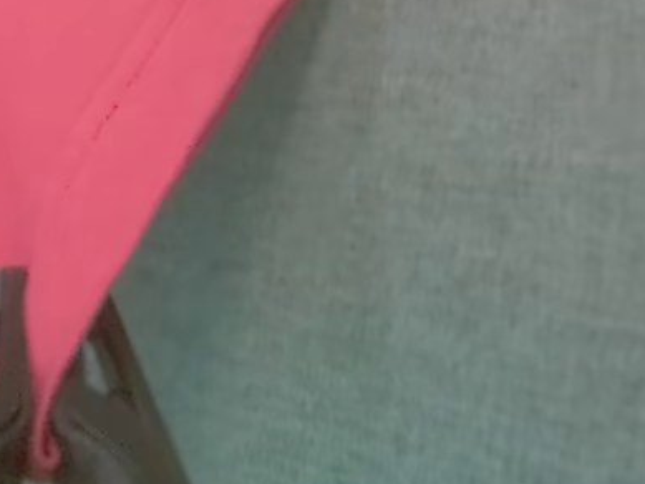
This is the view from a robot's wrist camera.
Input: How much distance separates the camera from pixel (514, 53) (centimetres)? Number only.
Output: 18.4
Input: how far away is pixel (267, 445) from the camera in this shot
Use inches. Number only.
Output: 6.0
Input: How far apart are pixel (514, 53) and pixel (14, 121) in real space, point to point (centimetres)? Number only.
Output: 10.1
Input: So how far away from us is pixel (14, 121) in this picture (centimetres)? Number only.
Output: 15.6
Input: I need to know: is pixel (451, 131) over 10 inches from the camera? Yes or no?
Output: No.
